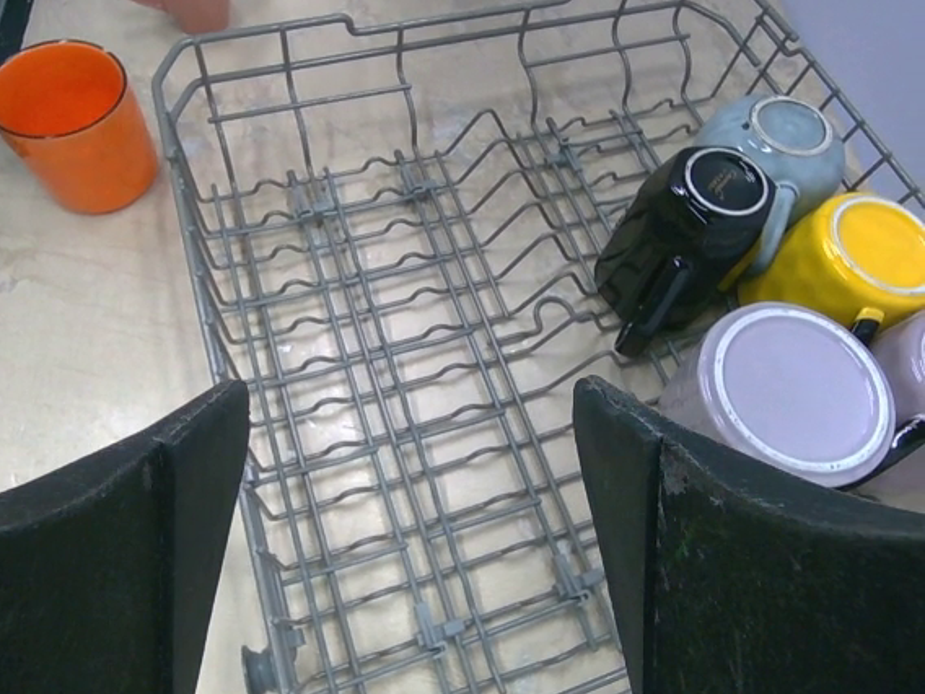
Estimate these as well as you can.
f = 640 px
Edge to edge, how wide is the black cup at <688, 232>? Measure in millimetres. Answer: Best guess: 71 millimetres.
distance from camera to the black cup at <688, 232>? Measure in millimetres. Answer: Maybe 356 millimetres.
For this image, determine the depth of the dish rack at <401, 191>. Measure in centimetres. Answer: It's roughly 48.3 centimetres from the lens.
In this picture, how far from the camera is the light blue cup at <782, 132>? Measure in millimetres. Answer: Maybe 409 millimetres.
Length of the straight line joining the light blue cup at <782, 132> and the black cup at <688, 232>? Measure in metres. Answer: About 0.123 metres, straight-line.
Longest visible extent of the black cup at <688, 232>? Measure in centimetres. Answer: Estimated 13.4 centimetres.
